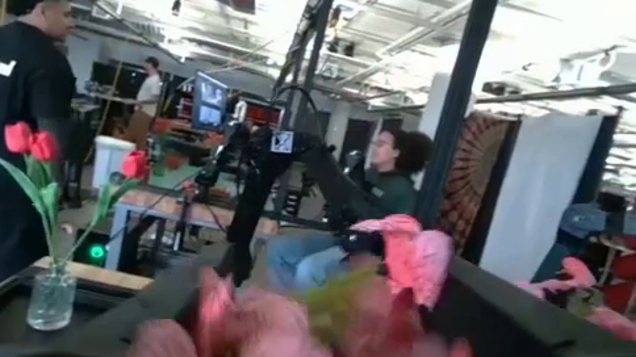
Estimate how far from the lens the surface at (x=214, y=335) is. Approx. 3.2 inches
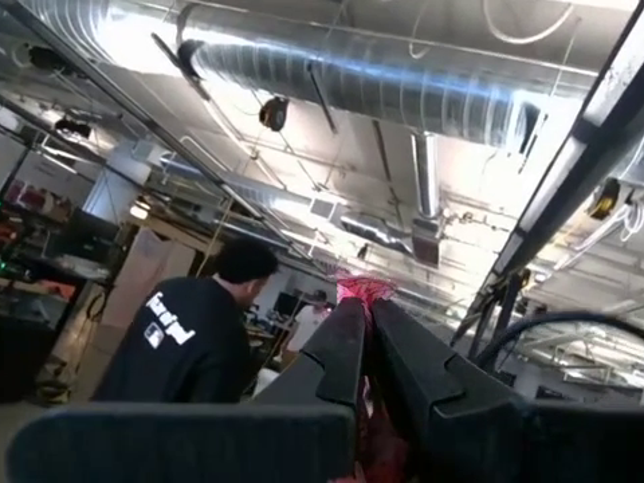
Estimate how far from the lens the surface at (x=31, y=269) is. Approx. 147.0 inches
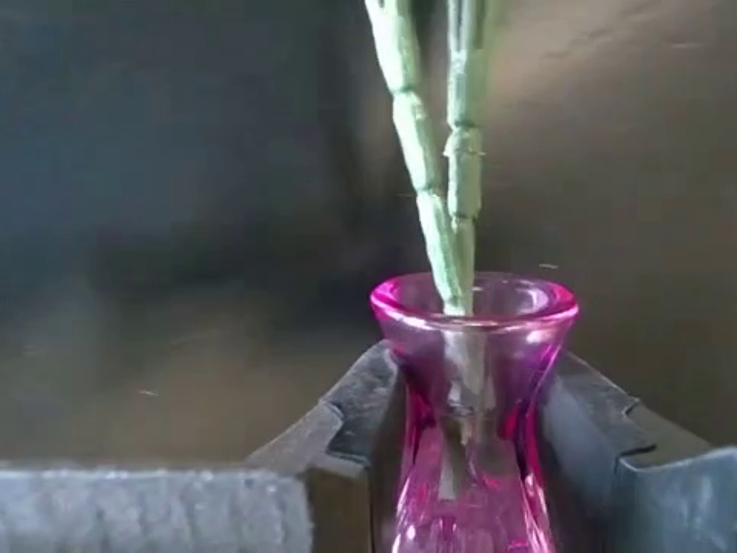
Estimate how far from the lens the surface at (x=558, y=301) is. Approx. 3.7 inches
